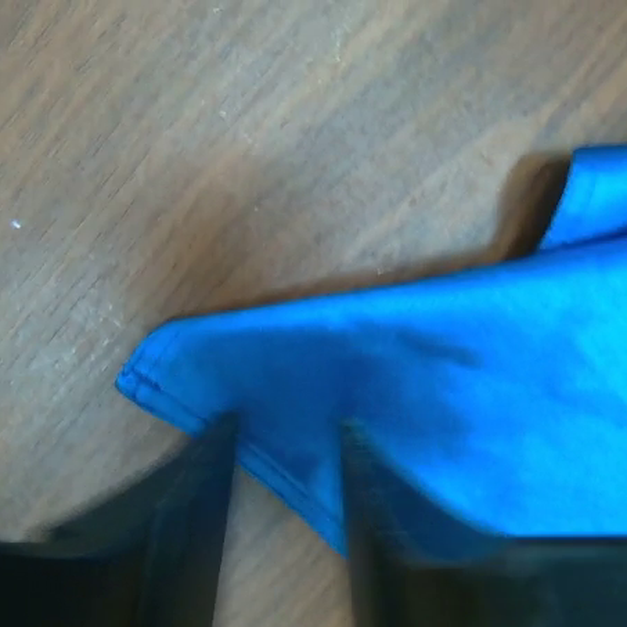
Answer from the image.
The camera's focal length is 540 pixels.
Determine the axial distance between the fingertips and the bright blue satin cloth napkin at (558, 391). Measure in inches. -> 0.3 in.
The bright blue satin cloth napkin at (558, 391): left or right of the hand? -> Right.
